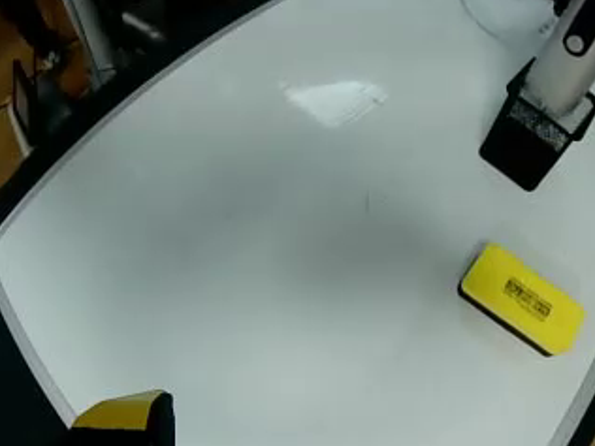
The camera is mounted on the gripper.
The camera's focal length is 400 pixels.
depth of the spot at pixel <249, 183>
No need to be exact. Approximately 38 cm.
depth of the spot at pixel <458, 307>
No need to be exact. Approximately 31 cm.
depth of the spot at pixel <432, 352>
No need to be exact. Approximately 29 cm.
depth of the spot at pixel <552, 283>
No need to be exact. Approximately 30 cm.
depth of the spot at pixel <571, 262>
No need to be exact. Approximately 31 cm.
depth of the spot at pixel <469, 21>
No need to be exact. Approximately 47 cm.
